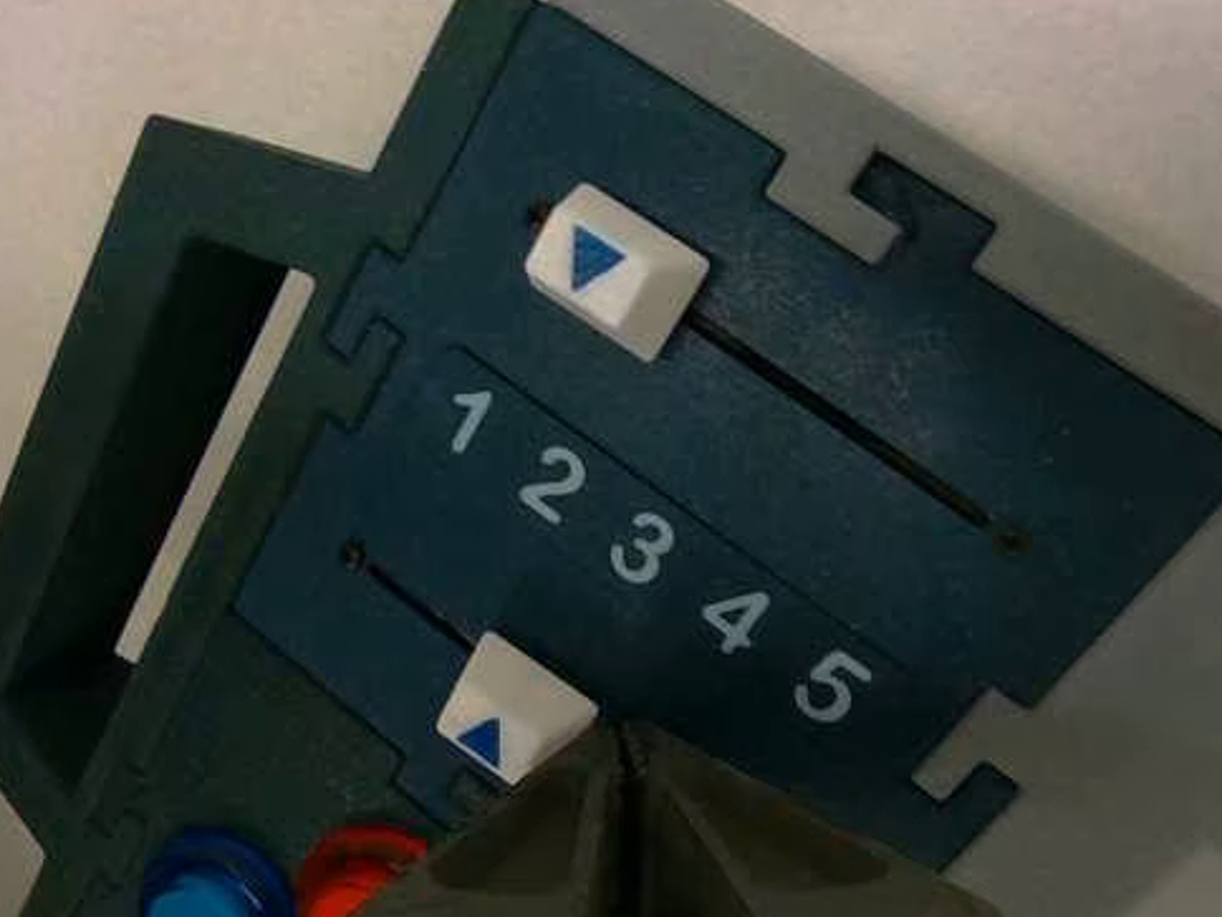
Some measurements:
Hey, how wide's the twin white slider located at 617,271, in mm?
Around 20 mm across.
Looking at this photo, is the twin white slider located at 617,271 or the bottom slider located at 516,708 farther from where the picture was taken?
I think the bottom slider.
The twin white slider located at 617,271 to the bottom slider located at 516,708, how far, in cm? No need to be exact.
Around 6 cm.
